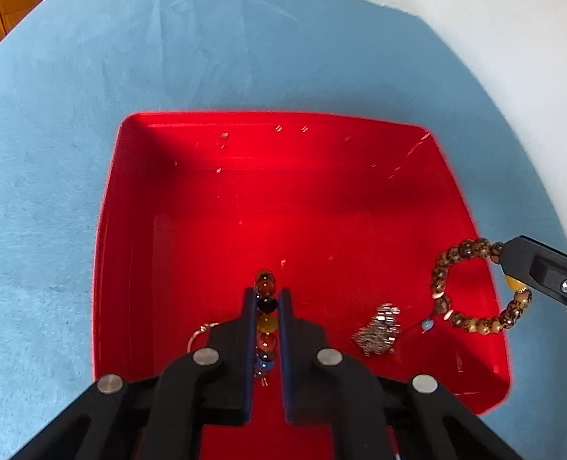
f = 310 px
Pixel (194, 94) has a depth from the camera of 29.5 centimetres.
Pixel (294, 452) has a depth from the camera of 15.7 centimetres.
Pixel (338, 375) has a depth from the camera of 7.1 centimetres.
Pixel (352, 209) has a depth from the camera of 26.7 centimetres.
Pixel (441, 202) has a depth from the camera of 23.4 centimetres.
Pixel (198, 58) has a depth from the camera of 32.7 centimetres.
